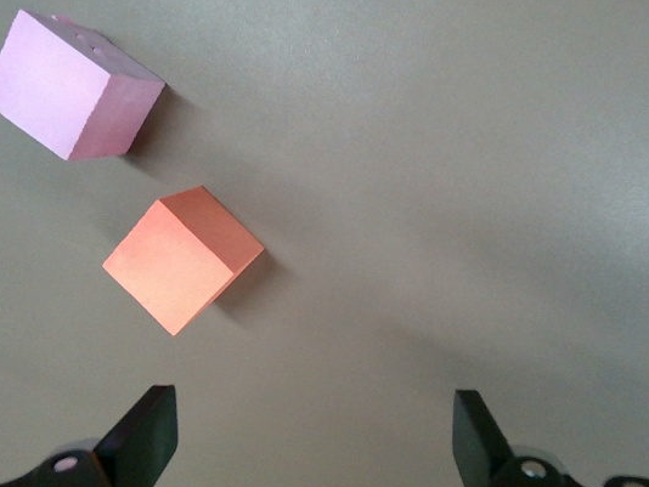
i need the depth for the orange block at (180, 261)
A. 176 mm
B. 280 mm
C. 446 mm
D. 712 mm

B. 280 mm

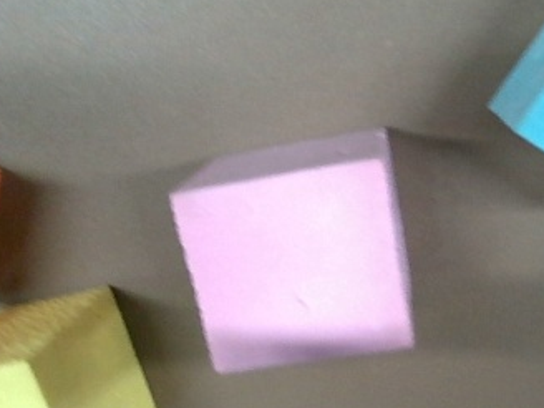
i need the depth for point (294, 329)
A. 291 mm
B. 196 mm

B. 196 mm

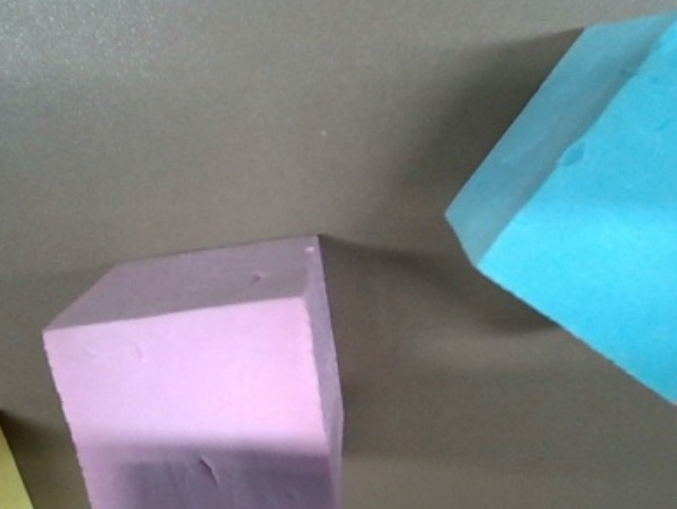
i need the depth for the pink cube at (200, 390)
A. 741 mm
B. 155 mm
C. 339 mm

B. 155 mm

